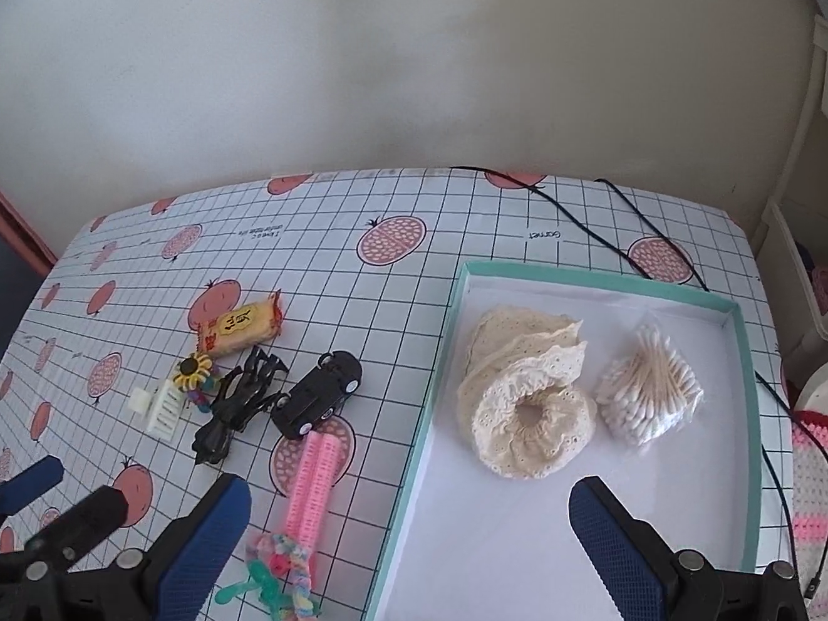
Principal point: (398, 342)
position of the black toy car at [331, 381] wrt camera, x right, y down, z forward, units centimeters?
[-5.3, 1.2, 26.9]
